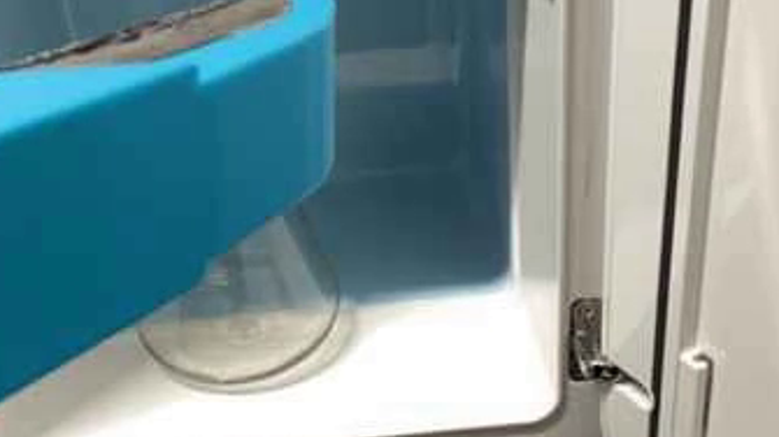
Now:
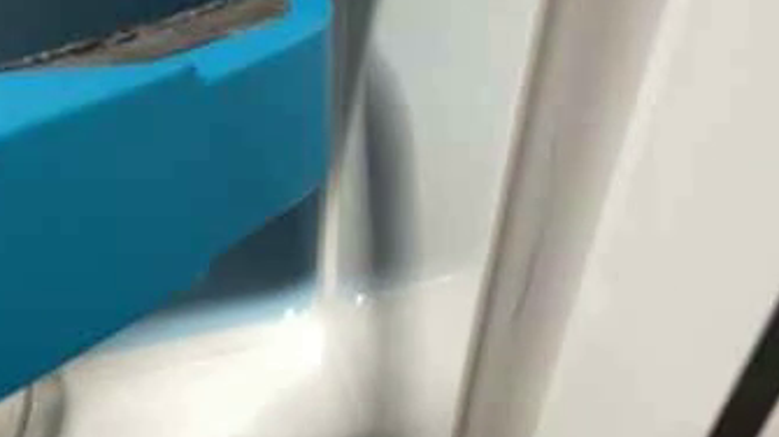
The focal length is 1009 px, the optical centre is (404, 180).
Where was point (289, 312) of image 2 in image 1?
[492, 291]
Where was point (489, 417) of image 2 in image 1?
[583, 277]
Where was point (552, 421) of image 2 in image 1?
[609, 259]
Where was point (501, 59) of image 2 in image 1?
[557, 40]
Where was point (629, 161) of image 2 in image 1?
[614, 80]
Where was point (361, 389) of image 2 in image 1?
[530, 321]
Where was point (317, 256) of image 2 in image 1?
[510, 253]
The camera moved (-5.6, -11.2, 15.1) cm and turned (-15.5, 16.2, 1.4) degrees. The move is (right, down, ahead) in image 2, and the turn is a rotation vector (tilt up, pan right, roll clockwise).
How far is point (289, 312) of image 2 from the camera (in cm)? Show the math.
Same point in image 1: (492, 291)
Lens distortion: small
With the camera's turn undone = (492, 291) rotated by (15.5, -16.2, -1.4) degrees = (201, 15)
Disparity in y = 15 - 312 = -297 px
Pixels from centre = 15 - 180 = -165 px
Depth = (focal length * move down - pixels from centre * move ahead) / disparity = (1009 * (-11.2) - (-165) * 15.1) / (-297) = (-11300.8 - (-2491.5)) / (-297) = -8809.3 / (-297) = 29.7 cm
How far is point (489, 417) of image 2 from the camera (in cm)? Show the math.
Same point in image 1: (583, 277)
Lens distortion: small
With the camera's turn undone = (583, 277) rotated by (15.5, -16.2, -1.4) degrees = (293, 0)
Disparity in y = 0 - 417 = -417 px
Pixels from centre = 0 - 180 = -180 px
Depth = (focal length * move down - pixels from centre * move ahead) / disparity = (1009 * (-11.2) - (-180) * 15.1) / (-417) = (-11300.8 - (-2718)) / (-417) = -8582.8 / (-417) = 20.6 cm
